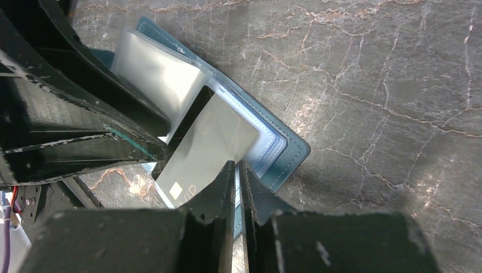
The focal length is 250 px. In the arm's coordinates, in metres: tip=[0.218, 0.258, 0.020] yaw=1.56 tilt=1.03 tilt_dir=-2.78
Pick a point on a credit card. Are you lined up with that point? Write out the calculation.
Credit card: at (207, 143)
Spot straight below the gripper: (248, 164)
Gap right in the image ≈ -0.025 m
Gap up in the image ≈ 0.014 m
Image right, in the arm's axes = (cos(yaw), sin(yaw)) = (cos(1.56), sin(1.56)) = (0.011, 1.000)
Image up, in the arm's axes = (-sin(yaw), cos(yaw)) = (-1.000, 0.011)
Move = gap right × image right + gap up × image up = -0.025 × (0.011, 1.000) + 0.014 × (-1.000, 0.011) = (-0.014, -0.025) m
Target = tip + move = (0.218, 0.258) + (-0.014, -0.025) = (0.204, 0.233) m
Length of the move = √((-0.014)² + (-0.025)²) = 0.029 m
Lined up (within 0.02 m)? 0.029 ≥ 0.02, so no
